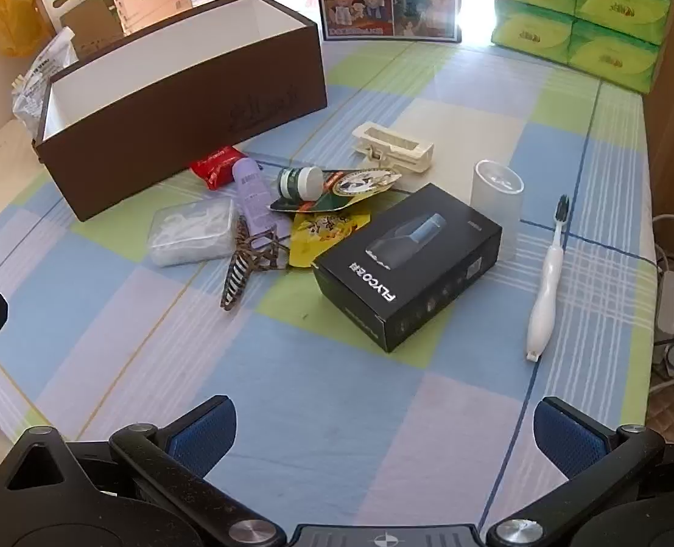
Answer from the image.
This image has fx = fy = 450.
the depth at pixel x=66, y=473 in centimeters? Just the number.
6.5
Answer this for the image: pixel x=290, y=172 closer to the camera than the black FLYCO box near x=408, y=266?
no
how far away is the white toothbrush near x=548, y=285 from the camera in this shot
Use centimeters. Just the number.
32.2
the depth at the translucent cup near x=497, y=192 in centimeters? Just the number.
33.2
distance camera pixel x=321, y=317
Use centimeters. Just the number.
36.0
